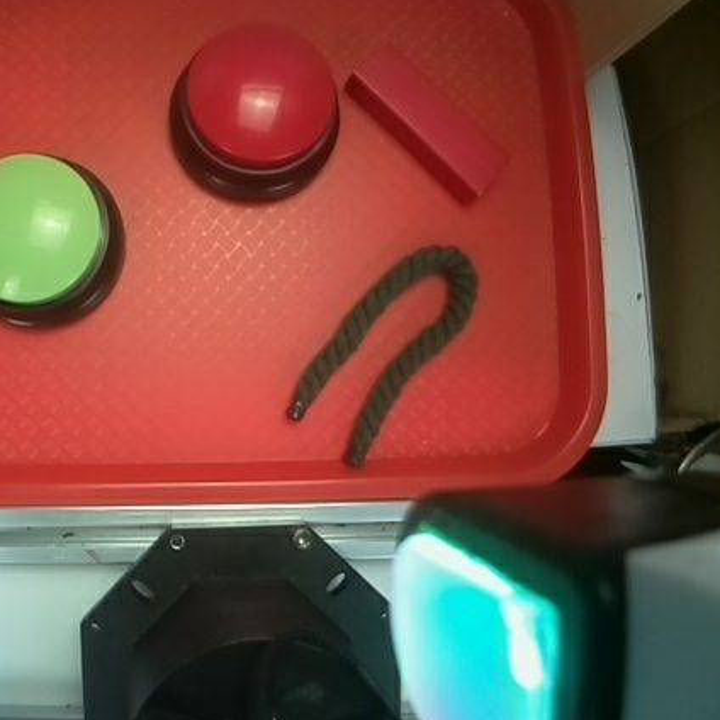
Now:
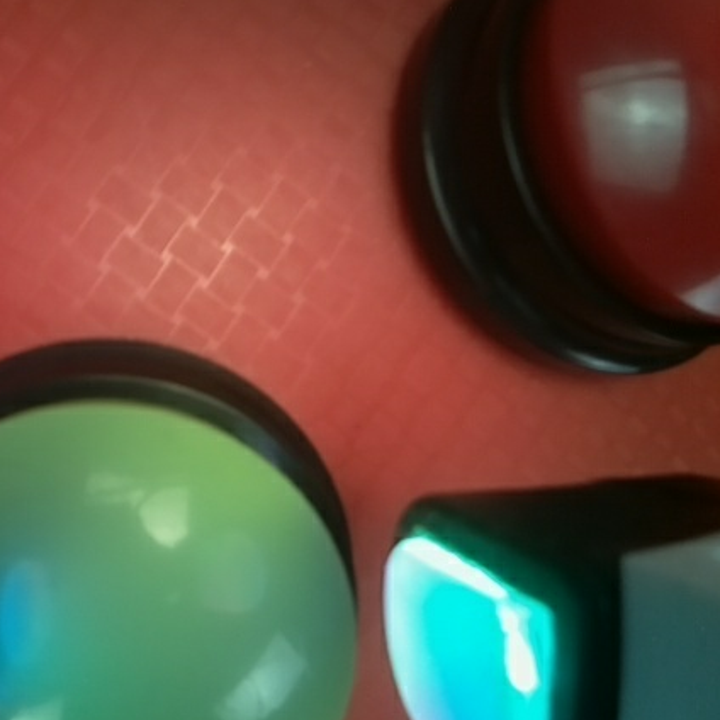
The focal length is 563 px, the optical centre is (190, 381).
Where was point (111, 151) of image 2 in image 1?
[69, 104]
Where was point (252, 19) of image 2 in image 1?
[126, 64]
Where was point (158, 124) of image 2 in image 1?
[87, 97]
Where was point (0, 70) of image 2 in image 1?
[37, 74]
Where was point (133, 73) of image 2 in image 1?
[81, 79]
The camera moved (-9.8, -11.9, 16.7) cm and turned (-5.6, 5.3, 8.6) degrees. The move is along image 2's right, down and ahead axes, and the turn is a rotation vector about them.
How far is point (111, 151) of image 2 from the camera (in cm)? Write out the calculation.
Match in image 1: (69, 104)
Lens distortion: small
Without the rotation = (69, 104) rotated by (5.6, -5.3, -8.6) degrees = (-43, 50)
Parallax in x = -43 − 111 = -154 px
Pixels from centre = -43 − 190 = -233 px
Depth = (focal length × move right − pixels from centre × move ahead) / parallax = (563 × (-9.8) − (-233) × 16.7) / (-154) = (-5517.4 − (-3891.1)) / (-154) = -1626.3 / (-154) = 10.6 cm
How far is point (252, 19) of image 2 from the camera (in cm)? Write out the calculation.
Match in image 1: (126, 64)
Lens distortion: too large to triangulate
Estimated depth ≈ 10.3 cm
